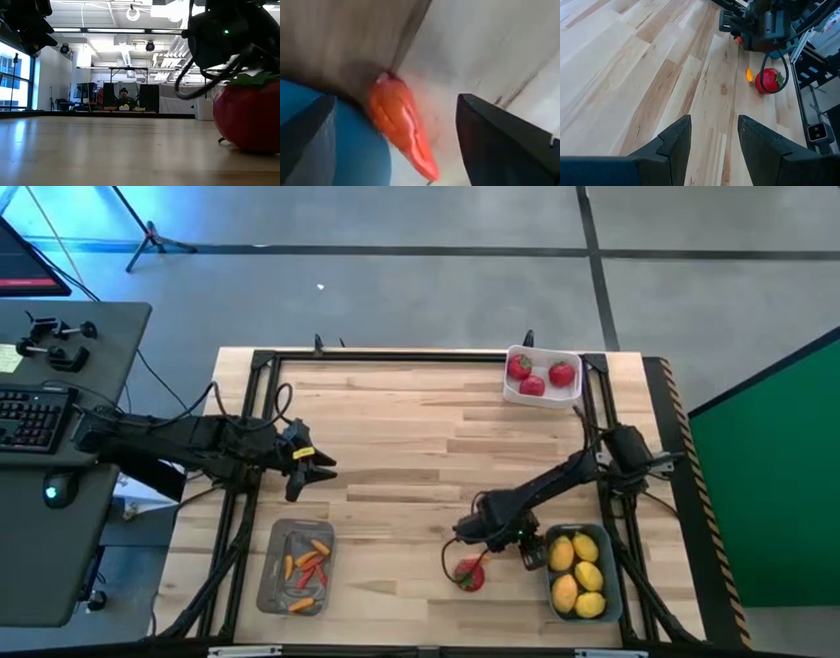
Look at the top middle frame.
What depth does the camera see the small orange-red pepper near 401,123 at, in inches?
The depth is 4.7 inches.
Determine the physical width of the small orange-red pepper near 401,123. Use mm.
It's about 14 millimetres across.
